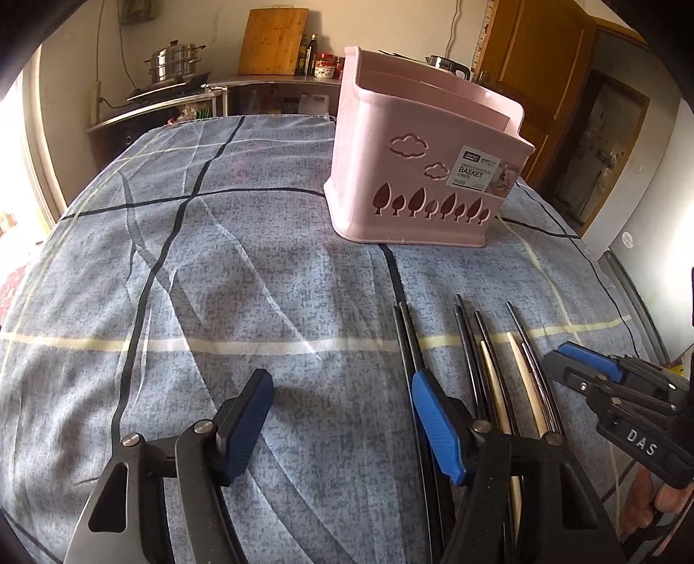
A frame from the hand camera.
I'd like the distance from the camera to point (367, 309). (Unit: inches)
Roughly 6.1 inches
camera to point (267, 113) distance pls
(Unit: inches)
Roughly 42.9 inches
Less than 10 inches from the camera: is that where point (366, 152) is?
Yep
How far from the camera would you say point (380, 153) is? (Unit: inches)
Roughly 5.7 inches
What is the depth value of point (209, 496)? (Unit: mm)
Roughly 46 millimetres
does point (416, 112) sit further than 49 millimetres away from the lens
Yep
